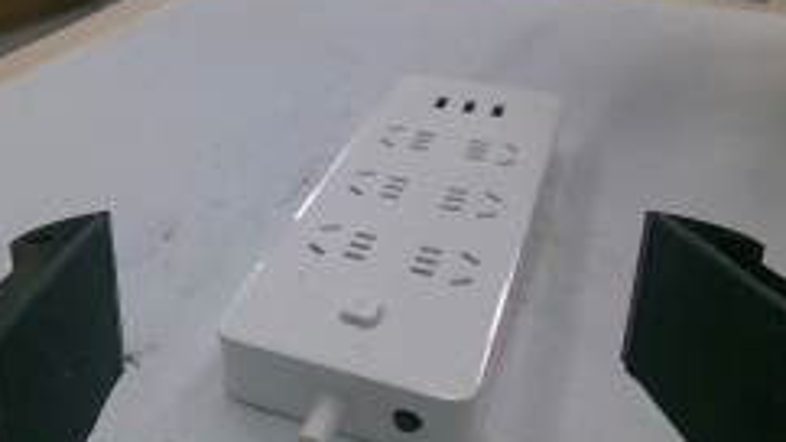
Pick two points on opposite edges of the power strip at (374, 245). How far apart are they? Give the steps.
Real size ~ 8.3 cm
Edge pixels: (295, 223), (511, 283)
Size in the image = sqrt((511 - 295)**2 + (283 - 223)**2) = 224 px
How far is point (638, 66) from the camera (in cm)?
45.3
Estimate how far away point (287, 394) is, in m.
0.22
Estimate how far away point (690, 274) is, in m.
0.09
